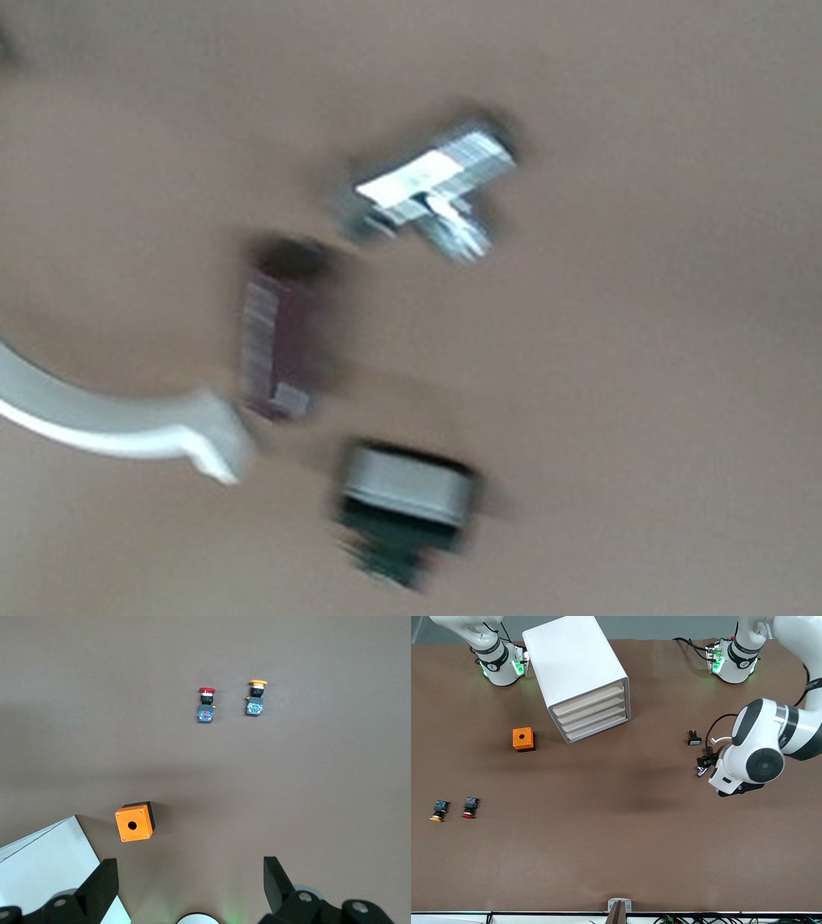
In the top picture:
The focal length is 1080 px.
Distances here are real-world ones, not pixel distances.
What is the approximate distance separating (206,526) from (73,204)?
6.07 inches

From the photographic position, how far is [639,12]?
311 millimetres

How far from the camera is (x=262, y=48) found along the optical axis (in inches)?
13.27

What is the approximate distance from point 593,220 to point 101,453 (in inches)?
9.04

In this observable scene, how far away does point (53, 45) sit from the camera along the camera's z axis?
1.146 feet

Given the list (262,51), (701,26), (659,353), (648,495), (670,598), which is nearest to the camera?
(701,26)

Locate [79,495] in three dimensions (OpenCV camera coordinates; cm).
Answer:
(-14.4, 8.1, 46.1)

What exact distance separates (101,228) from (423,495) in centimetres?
15.1

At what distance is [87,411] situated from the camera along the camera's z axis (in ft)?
1.371

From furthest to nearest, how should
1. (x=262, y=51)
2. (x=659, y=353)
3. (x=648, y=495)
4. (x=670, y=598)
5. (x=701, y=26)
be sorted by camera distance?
(x=670, y=598) → (x=648, y=495) → (x=659, y=353) → (x=262, y=51) → (x=701, y=26)

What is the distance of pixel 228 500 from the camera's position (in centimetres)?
44.6

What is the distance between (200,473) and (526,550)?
0.136 meters

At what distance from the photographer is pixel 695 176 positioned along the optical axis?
33.4 cm

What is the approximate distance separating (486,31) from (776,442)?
7.02 inches

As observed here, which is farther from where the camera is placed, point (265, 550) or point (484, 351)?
point (265, 550)

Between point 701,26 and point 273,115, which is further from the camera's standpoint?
point 273,115

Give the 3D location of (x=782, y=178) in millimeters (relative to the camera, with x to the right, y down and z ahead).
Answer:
(113, -39, 330)

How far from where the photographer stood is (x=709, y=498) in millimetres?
401

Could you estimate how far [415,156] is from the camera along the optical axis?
1.102 feet

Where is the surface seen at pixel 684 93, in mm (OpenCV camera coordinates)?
(81, -64, 321)

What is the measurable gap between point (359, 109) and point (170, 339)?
12.3 cm

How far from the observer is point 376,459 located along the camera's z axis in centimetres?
40.5

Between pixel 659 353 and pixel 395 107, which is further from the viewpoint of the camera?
pixel 659 353
